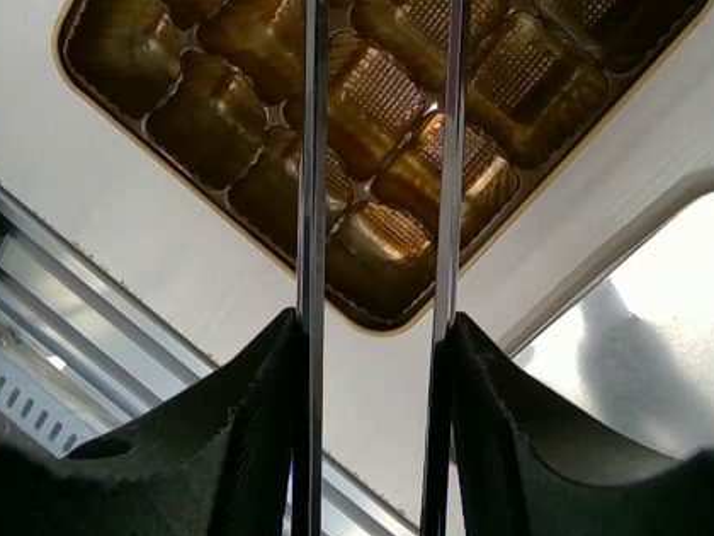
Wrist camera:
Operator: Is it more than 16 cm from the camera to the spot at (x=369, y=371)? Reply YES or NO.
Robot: YES
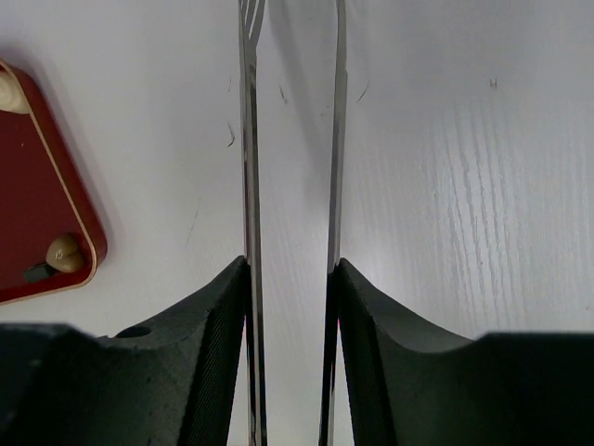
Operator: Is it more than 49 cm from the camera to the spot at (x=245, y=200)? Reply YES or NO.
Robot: NO
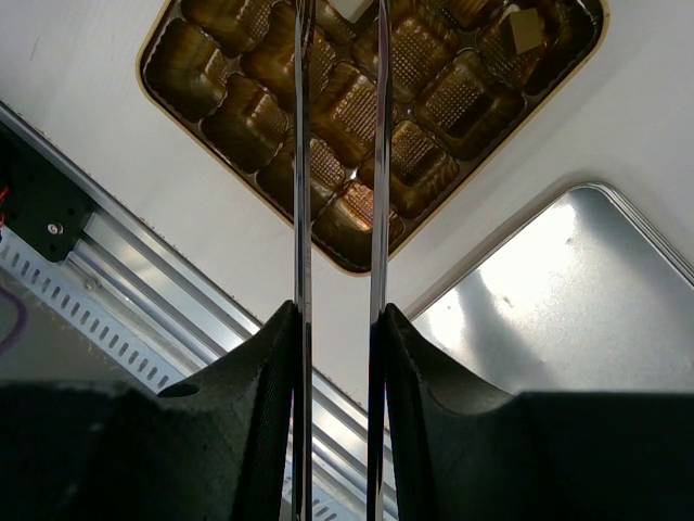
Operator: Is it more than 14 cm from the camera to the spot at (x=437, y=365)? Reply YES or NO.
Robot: NO
